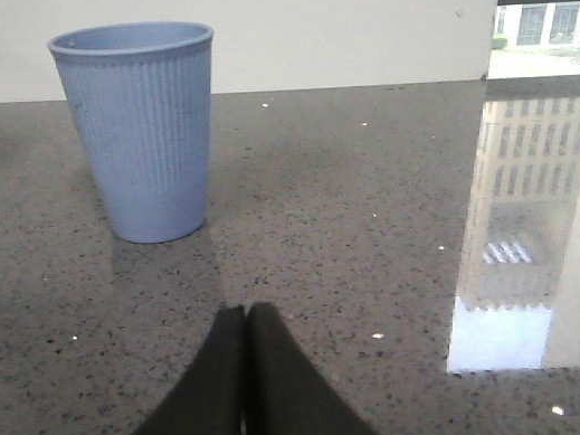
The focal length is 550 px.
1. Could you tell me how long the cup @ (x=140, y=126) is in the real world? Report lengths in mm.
125
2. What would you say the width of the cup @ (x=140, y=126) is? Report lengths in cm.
6.6
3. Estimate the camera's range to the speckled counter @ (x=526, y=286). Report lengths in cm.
25.1
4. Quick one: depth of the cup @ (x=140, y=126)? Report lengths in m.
0.261
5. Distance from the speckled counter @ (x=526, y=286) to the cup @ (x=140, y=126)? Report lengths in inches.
7.6
